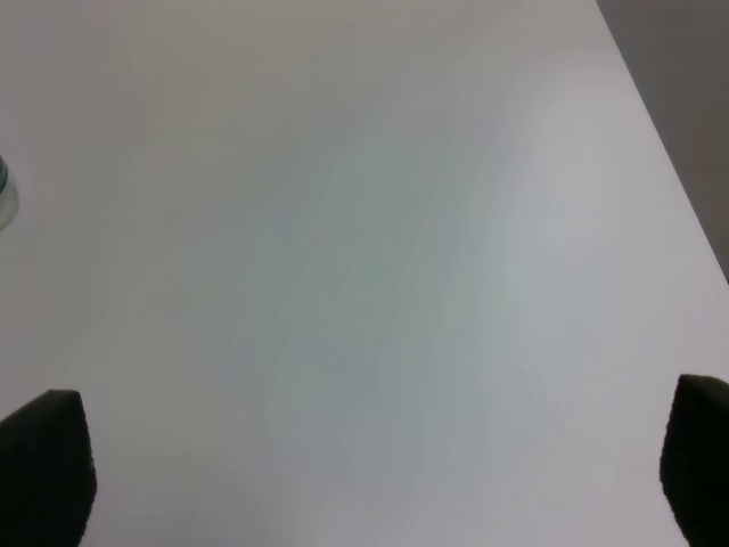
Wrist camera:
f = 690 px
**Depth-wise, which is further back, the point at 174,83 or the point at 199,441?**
point at 174,83

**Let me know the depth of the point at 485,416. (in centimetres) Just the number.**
37.7

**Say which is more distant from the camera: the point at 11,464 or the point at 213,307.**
point at 213,307

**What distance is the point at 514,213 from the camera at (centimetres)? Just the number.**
47.1

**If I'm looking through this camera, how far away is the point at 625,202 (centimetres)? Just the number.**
48.8

